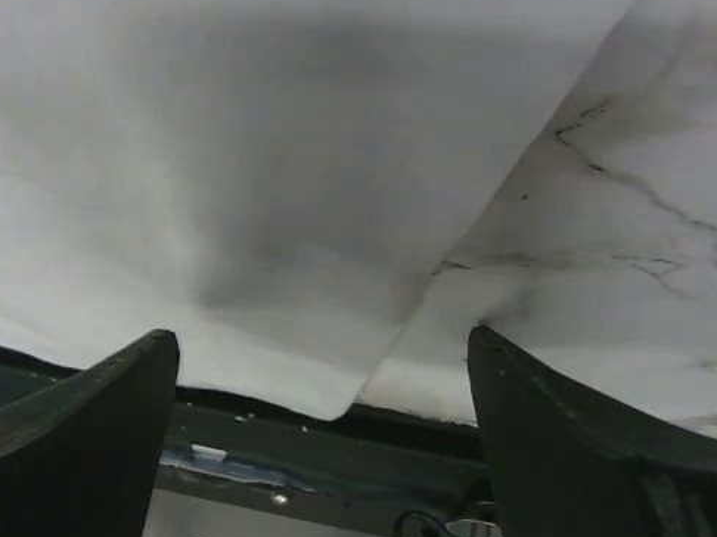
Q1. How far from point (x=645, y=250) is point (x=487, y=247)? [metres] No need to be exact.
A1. About 0.03 m, straight-line.

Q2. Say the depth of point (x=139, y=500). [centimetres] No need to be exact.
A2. It's roughly 12 cm from the lens.

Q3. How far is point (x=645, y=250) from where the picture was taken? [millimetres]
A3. Estimated at 113 mm.

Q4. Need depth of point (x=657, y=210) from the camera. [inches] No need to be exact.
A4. Around 4 in.

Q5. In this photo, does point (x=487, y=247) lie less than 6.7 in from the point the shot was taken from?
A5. Yep

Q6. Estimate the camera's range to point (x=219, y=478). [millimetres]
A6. Approximately 287 mm.

